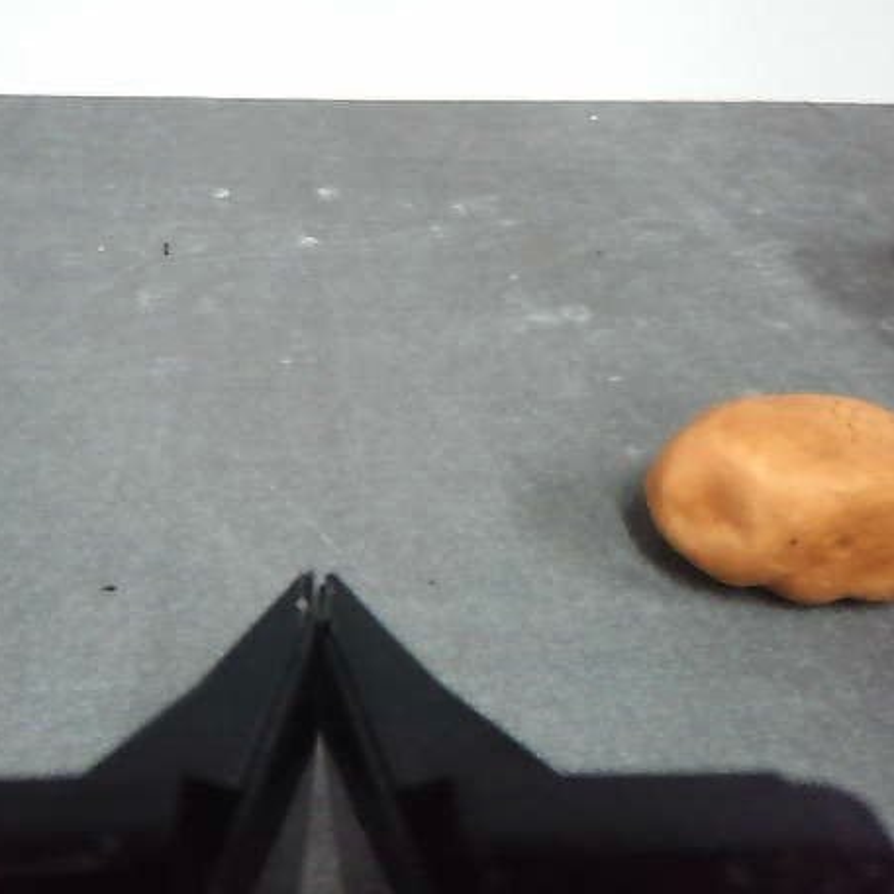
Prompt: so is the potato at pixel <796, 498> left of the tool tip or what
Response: no

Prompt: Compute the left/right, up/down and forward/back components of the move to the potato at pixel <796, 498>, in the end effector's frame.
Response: right by 131 millimeters, down by 33 millimeters and forward by 107 millimeters

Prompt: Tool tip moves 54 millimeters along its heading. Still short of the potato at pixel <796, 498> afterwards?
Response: yes

